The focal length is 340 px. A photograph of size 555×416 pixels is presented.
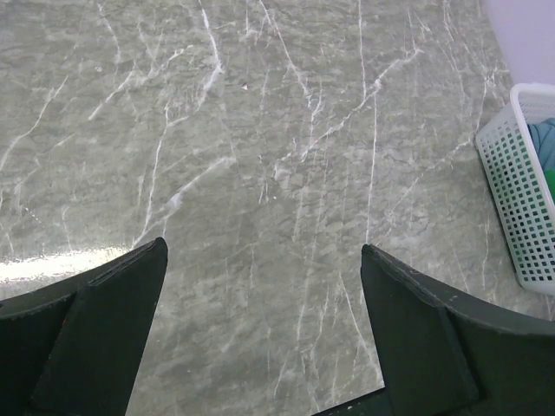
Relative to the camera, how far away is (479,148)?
23.36 inches

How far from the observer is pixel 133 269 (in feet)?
0.378

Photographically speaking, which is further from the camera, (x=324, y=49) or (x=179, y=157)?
(x=324, y=49)

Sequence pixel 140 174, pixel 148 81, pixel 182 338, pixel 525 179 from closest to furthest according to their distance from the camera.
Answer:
pixel 182 338 → pixel 140 174 → pixel 148 81 → pixel 525 179

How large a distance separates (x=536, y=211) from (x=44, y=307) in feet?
1.982

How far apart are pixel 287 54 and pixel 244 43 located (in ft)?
0.214

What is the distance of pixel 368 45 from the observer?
22.50 inches

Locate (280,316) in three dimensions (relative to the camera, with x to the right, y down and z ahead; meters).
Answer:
(0.005, 0.123, 0.393)

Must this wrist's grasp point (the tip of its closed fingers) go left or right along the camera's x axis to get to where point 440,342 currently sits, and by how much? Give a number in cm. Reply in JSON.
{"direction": "right", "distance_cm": 4.4}

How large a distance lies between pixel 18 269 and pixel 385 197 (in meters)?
0.446

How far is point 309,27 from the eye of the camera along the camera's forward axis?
1.746ft

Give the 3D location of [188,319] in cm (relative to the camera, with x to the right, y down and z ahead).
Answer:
(-9.2, 11.5, 35.7)

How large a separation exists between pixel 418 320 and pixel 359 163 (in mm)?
425

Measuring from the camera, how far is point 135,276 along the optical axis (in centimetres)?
11.7

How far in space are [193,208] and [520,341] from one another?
36.3 cm

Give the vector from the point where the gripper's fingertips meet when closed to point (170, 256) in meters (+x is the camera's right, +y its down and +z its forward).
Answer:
(-0.109, 0.033, 0.217)

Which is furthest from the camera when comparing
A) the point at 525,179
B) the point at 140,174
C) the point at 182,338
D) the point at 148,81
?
the point at 525,179

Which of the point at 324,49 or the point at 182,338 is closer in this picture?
the point at 182,338

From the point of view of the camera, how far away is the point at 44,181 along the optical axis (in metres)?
0.342

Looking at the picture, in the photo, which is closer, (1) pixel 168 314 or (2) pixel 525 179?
(1) pixel 168 314

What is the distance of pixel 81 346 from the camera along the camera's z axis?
3.40 inches

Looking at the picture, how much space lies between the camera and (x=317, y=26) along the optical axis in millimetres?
540

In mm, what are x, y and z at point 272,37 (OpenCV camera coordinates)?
(-5, -256, 500)

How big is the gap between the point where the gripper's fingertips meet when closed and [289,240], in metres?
0.274

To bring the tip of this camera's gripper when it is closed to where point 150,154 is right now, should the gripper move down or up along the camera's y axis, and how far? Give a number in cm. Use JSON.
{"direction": "up", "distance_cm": 8.1}

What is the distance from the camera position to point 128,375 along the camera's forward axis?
11.4 centimetres

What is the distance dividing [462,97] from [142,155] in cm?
57.5
